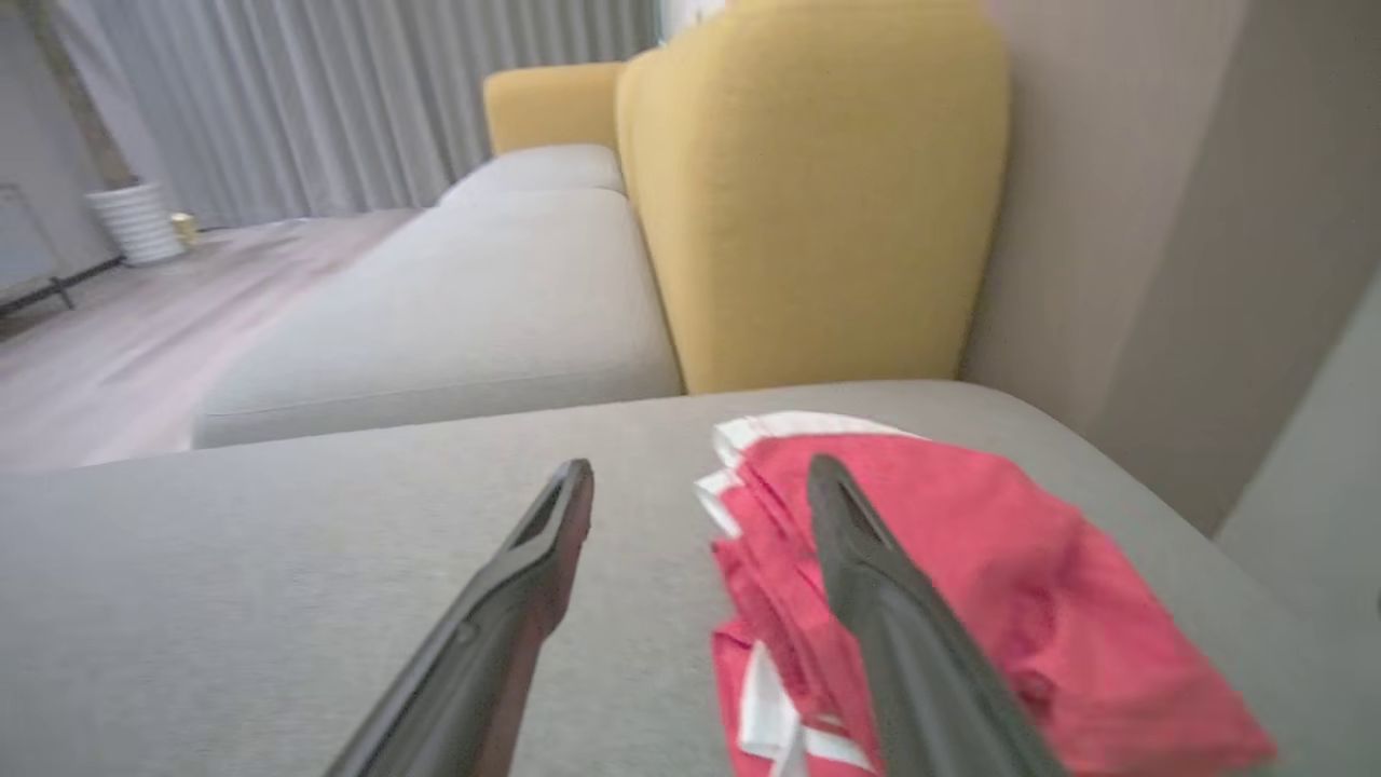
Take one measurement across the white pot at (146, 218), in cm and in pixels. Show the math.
Actual size ≈ 29.2 cm
Endpoints: (110, 233), (168, 211)
Size in pixels = √((168 − 110)² + (233 − 211)²) = 62 px
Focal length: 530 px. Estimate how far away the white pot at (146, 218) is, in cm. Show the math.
Distance from the camera = focal length × actual size ÷ size in pixels = 530 × 29.2 ÷ 62 = 249.6 cm
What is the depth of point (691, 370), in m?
0.630
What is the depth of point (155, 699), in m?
0.231
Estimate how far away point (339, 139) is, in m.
3.151
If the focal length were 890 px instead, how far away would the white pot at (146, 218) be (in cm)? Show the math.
Distance from the camera = focal length × actual size ÷ size in pixels = 890 × 29.2 ÷ 62 = 419.2 cm
